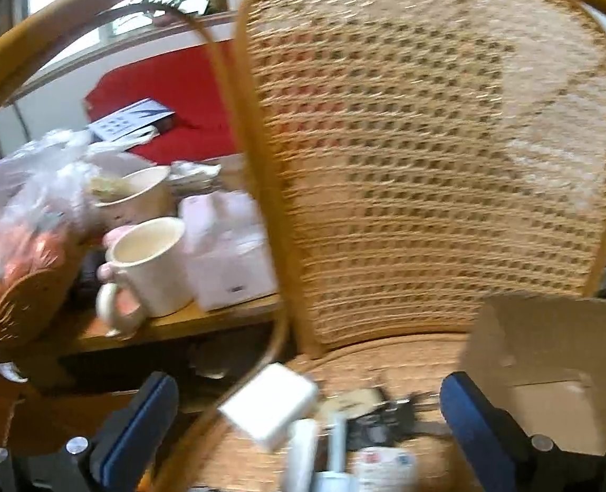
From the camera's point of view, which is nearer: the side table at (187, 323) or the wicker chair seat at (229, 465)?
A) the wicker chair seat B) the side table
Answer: A
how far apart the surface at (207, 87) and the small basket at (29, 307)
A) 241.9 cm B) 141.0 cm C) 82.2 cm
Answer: B
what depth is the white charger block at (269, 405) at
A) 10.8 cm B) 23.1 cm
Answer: B
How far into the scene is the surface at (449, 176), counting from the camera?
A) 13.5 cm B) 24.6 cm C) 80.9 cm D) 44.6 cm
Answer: B
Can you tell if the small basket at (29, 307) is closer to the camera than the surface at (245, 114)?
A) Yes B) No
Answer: B
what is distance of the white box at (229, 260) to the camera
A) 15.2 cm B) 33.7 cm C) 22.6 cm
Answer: B
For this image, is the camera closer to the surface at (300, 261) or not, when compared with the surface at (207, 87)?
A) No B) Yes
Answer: B
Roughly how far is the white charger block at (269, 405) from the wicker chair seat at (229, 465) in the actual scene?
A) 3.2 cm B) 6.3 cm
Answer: B
